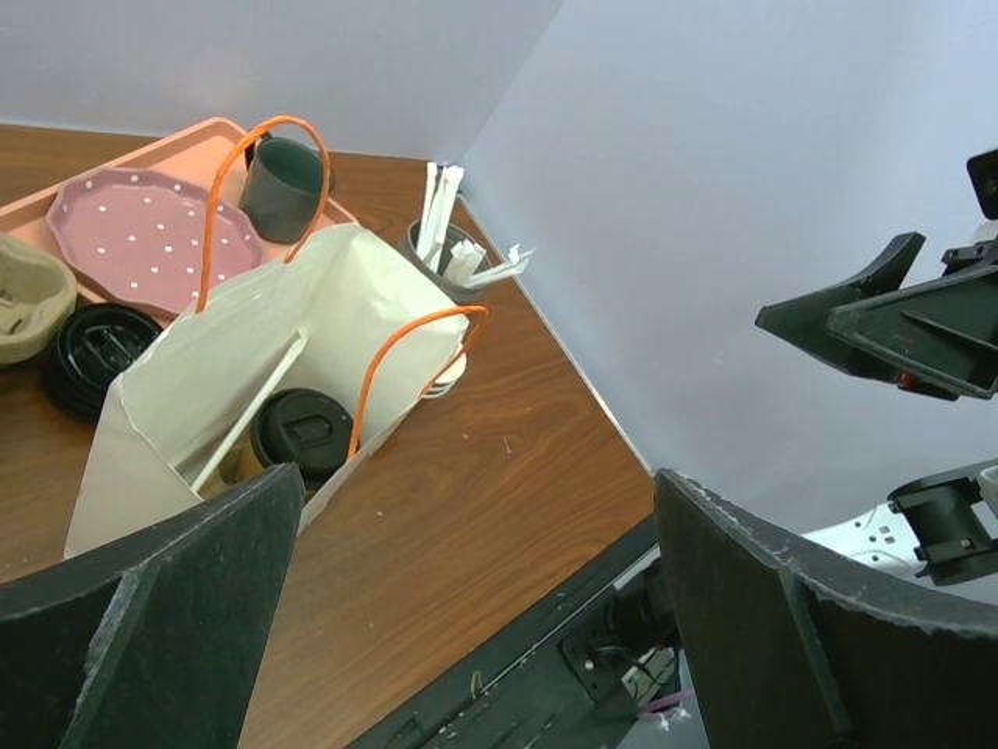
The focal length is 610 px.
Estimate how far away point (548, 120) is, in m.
0.998
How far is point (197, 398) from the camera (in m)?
0.421
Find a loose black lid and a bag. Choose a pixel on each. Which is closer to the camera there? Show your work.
Loose black lid: at (102, 351), depth ≈ 50.0 cm
Bag: at (220, 392), depth ≈ 45.3 cm
Depths: 45.3 < 50.0
Closer: bag
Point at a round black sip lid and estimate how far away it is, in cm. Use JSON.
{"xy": [300, 429], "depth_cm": 47.9}
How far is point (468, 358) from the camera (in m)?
0.836
